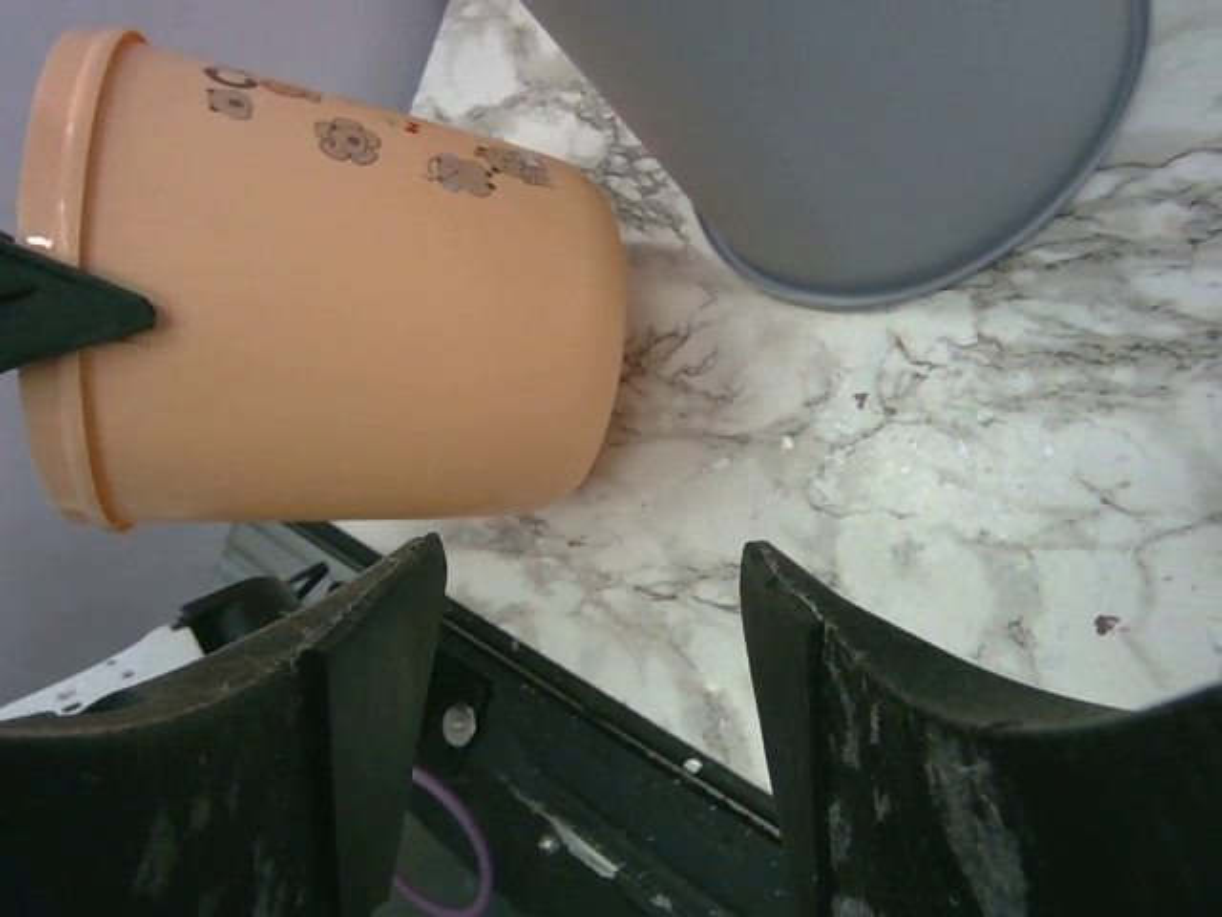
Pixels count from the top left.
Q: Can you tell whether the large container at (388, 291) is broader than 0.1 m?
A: yes
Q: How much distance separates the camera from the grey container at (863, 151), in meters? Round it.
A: about 0.30 m
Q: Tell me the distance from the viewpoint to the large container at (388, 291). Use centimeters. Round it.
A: about 32 cm
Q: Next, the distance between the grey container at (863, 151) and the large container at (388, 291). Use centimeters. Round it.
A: about 21 cm
